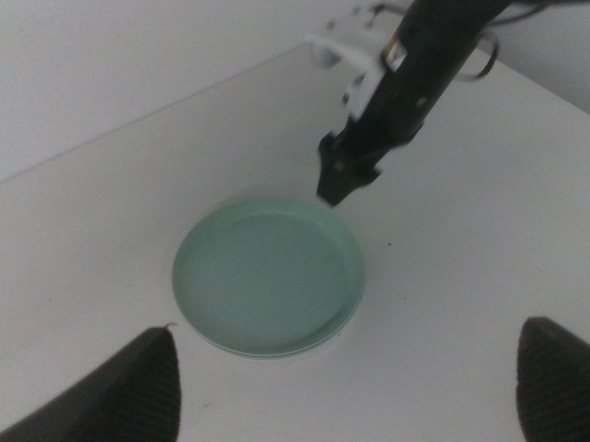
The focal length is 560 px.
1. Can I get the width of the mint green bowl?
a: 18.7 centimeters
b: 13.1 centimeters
a
